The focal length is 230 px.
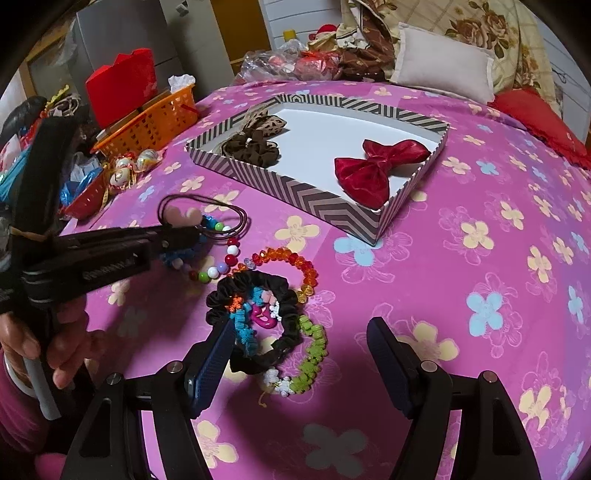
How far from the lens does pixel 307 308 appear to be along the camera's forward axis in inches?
6.09

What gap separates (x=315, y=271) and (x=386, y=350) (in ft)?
0.286

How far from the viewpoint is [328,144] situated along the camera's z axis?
276 millimetres

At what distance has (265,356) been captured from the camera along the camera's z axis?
12.7 centimetres

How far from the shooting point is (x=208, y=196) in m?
0.261

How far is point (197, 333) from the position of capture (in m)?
0.158

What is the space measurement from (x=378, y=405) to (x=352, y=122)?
367 mm

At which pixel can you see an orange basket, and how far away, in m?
[155, 118], 0.403 m

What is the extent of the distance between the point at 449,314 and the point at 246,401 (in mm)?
148

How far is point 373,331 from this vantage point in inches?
4.07

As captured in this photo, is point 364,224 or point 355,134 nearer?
point 364,224

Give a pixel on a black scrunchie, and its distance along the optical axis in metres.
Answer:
[258,291], 0.155 metres

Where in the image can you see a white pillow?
(443, 70)

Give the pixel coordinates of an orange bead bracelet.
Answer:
(295, 258)

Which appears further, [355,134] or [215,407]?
[355,134]

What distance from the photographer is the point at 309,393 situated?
121 millimetres

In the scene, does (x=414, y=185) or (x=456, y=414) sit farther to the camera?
(x=414, y=185)

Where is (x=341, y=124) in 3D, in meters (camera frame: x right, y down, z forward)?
(0.069, -0.219, 0.308)

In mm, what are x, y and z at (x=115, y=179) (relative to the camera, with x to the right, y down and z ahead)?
(-381, -175, 341)

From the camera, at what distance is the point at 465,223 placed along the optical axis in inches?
6.65

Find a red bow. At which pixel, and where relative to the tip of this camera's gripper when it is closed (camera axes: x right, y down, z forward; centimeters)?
[376, 166], offset (7.8, -13.2, 7.4)

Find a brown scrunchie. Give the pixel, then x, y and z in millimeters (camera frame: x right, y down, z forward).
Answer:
(251,147), at (-60, -149, 265)

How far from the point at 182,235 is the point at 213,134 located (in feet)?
0.854
